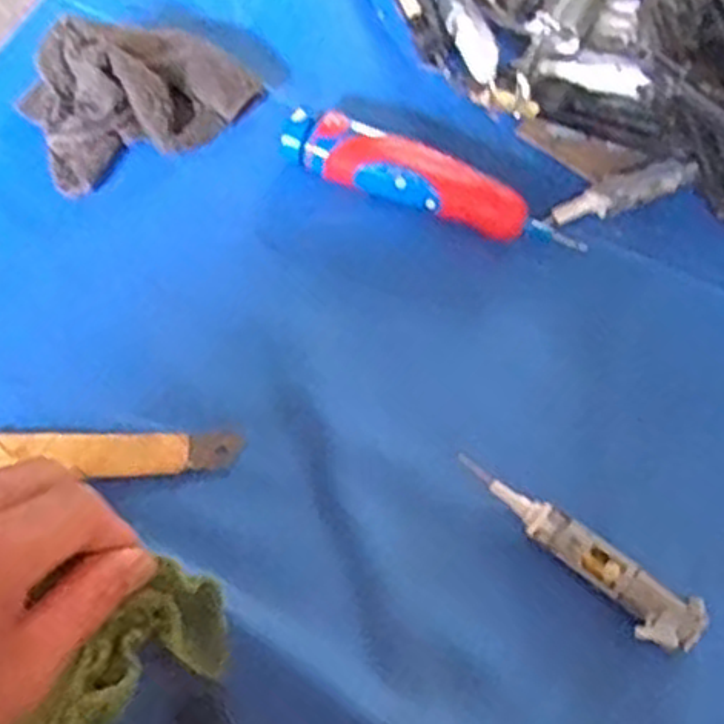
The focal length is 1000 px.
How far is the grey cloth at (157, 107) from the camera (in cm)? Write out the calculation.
Edges: (48, 168), (262, 80)
Physical size parallel to the image plane ~ 12.0 cm
Size in pixels = sqrt((262 - 48)**2 + (168 - 80)**2) = 231 px
Distance = focal length * physical size / size in pixels = 1000 * 12.0 / 231 = 51.9 cm
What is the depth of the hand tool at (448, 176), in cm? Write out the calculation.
Edges: (281, 134), (579, 244)
Physical size parallel to the image plane ~ 16.1 cm
Size in pixels = sqrt((579 - 281)**2 + (244 - 134)**2) = 318 px
Distance = focal length * physical size / size in pixels = 1000 * 16.1 / 318 = 50.6 cm
